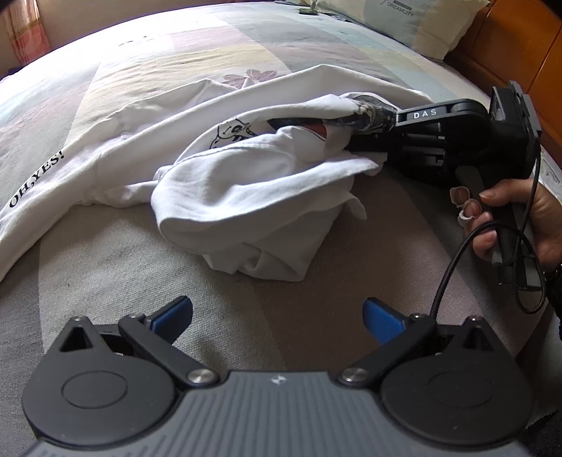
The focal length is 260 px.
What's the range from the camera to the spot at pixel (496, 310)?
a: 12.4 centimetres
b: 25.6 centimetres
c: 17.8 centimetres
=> c: 17.8 centimetres
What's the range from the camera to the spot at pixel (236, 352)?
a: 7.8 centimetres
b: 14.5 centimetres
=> b: 14.5 centimetres
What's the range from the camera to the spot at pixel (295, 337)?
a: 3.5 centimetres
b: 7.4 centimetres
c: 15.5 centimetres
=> c: 15.5 centimetres
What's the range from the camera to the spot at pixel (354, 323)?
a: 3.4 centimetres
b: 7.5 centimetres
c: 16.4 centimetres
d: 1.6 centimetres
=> c: 16.4 centimetres
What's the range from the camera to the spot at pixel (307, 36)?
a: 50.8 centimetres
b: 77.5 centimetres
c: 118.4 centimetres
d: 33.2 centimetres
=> a: 50.8 centimetres
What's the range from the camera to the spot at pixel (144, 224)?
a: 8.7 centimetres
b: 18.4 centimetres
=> b: 18.4 centimetres
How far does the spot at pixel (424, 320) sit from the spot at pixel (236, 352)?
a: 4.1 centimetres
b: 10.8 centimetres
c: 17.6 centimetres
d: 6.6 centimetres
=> b: 10.8 centimetres
